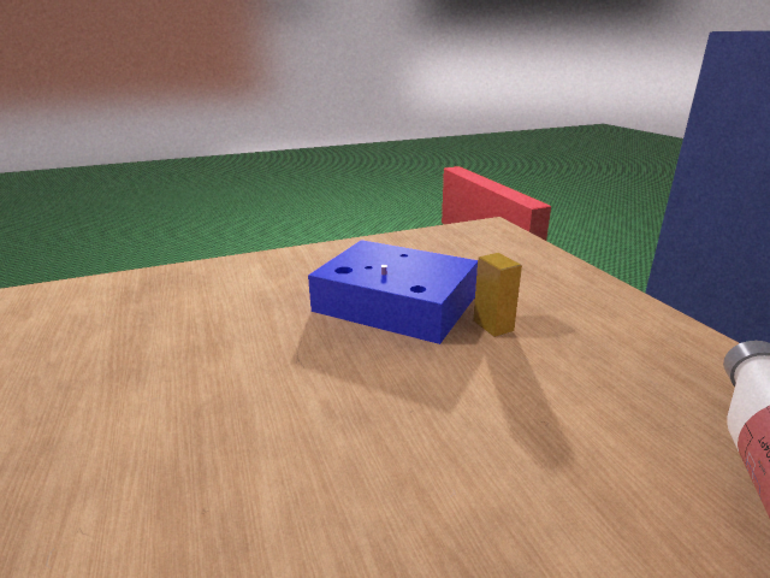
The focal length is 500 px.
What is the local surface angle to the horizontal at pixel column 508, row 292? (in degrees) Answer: 90
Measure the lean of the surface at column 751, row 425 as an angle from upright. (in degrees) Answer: 17
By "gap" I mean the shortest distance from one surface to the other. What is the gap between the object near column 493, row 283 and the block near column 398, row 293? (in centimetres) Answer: 1.2
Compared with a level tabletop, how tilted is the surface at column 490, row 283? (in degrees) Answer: 90
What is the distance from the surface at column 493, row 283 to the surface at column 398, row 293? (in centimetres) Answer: 6.9
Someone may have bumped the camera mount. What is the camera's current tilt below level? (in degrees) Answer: 26
